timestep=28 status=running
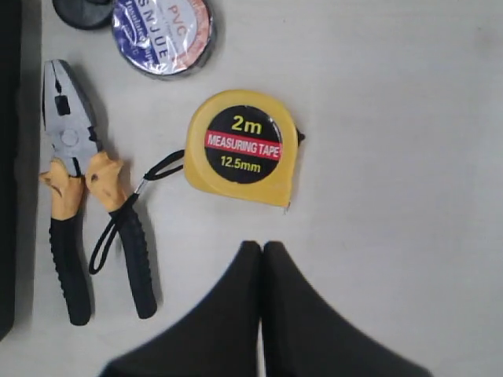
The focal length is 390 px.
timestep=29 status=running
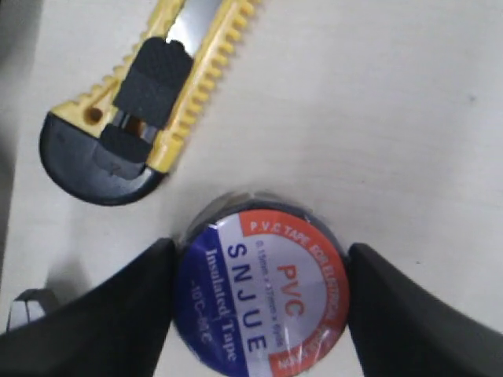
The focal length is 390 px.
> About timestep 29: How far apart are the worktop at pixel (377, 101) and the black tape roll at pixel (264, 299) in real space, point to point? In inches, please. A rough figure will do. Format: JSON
{"value_in": 3}
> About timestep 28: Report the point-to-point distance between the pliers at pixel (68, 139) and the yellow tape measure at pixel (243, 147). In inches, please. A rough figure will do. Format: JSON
{"value_in": 4}
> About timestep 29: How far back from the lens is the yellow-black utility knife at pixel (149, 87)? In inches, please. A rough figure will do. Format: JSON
{"value_in": 4}
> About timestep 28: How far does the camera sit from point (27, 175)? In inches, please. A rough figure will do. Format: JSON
{"value_in": 9}
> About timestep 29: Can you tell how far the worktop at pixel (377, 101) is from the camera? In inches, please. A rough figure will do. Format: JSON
{"value_in": 5}
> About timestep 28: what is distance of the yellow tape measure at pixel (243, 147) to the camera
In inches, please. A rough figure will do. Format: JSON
{"value_in": 8}
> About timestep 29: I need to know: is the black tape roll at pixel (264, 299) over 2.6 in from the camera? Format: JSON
{"value": true}
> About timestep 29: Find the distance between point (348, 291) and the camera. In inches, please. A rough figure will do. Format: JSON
{"value_in": 4}
